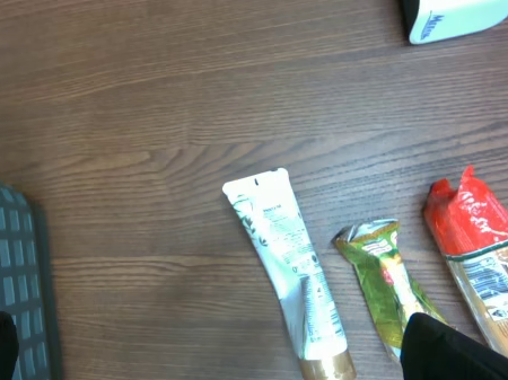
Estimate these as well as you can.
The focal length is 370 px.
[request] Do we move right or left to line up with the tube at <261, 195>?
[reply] Right
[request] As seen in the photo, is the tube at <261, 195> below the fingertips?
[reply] No
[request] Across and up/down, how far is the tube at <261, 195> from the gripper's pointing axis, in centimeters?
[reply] Right 5.9 centimeters and down 8.4 centimeters
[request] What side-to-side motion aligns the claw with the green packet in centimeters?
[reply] Right 14.6 centimeters
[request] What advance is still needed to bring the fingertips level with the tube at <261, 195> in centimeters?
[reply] 26.8 centimeters
